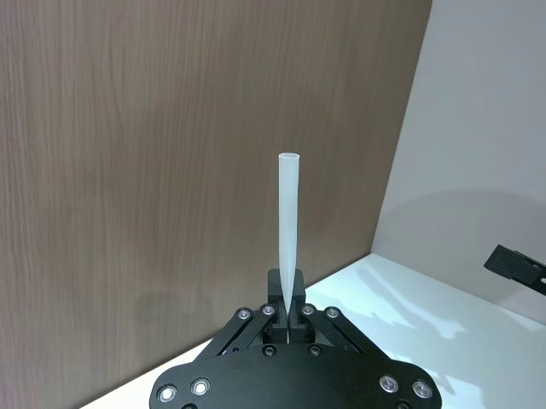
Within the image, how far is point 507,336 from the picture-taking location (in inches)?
23.88

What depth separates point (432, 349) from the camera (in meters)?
0.538

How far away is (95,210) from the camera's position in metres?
0.305

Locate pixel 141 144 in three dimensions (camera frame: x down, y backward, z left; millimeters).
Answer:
(-59, -317, 124)

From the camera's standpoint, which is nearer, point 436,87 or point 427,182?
point 436,87

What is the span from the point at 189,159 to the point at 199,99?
0.064 metres

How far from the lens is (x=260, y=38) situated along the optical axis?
0.385 m

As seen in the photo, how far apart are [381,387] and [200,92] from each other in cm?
31.3

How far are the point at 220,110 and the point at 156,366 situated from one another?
0.329 metres

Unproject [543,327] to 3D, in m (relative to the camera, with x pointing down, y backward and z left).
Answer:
(0.240, -0.656, -0.536)

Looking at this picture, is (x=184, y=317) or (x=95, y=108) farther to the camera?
(x=184, y=317)

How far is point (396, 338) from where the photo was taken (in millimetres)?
549

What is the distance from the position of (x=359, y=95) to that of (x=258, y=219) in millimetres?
294

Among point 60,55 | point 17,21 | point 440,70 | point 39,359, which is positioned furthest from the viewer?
point 440,70

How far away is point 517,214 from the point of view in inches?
25.98

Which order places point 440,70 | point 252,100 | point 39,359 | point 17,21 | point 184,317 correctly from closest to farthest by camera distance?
point 17,21, point 39,359, point 252,100, point 184,317, point 440,70

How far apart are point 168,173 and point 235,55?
0.484ft

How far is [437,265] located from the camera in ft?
2.554

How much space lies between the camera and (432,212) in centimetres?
76.6

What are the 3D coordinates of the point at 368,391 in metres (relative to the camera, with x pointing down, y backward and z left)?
(0.067, -0.121, -0.035)

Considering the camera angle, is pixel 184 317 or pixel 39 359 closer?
pixel 39 359

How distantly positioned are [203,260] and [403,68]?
1.846ft

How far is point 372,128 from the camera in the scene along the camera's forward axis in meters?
0.665
